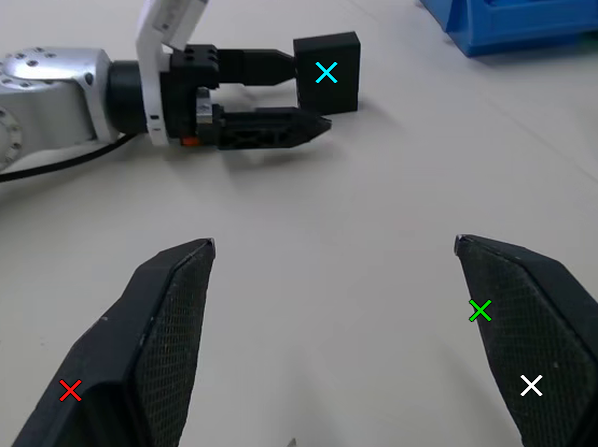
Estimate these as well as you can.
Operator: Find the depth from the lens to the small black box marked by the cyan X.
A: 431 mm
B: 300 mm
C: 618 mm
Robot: B
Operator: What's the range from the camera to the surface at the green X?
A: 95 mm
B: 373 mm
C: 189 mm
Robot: A
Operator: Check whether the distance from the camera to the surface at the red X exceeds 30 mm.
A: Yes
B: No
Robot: A
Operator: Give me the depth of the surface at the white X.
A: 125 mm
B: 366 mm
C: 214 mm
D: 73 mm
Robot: D
